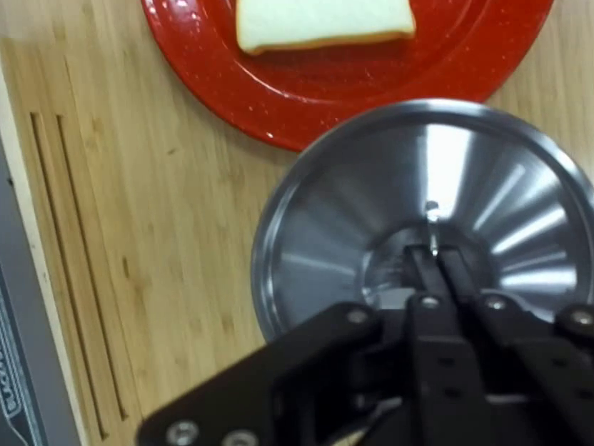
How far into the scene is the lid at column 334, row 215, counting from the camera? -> about 17.4 cm
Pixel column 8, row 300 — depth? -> about 31.3 cm
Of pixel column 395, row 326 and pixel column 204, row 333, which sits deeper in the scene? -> pixel column 204, row 333
